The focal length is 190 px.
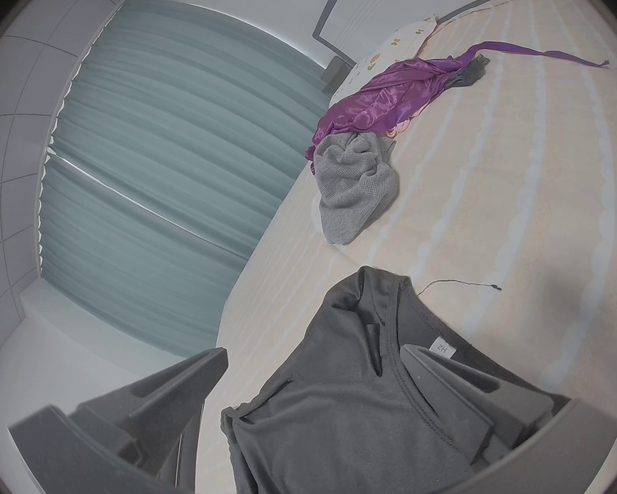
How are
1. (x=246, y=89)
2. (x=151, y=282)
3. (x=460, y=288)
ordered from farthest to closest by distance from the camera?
(x=151, y=282)
(x=246, y=89)
(x=460, y=288)

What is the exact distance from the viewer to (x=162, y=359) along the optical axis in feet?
5.572

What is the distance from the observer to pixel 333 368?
7.55 inches

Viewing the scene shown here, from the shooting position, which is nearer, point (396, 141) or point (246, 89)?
point (396, 141)

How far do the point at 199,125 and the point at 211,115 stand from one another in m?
0.116

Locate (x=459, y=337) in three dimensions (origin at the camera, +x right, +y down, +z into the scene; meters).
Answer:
(0.118, 0.069, 0.115)

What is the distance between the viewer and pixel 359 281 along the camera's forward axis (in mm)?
233

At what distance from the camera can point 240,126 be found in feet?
4.109

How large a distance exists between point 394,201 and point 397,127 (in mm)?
204

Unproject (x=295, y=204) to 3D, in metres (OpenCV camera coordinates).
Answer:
(-0.056, -0.186, 0.829)

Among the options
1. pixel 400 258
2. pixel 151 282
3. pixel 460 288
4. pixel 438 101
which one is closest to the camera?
pixel 460 288

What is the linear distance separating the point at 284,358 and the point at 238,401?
0.243 m

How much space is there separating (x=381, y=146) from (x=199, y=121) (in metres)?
1.463

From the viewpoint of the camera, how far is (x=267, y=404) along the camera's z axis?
27.1 centimetres

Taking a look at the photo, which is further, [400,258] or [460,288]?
[400,258]

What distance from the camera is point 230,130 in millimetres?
1244

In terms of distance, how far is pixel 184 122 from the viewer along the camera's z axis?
1129 millimetres

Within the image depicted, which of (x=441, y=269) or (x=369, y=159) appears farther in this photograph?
(x=369, y=159)

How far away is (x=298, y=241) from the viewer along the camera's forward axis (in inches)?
21.51

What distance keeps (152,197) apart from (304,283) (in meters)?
1.604

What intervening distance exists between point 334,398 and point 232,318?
0.854 m

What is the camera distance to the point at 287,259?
559 millimetres

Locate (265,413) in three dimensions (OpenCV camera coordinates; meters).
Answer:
(-0.078, 0.293, 0.263)
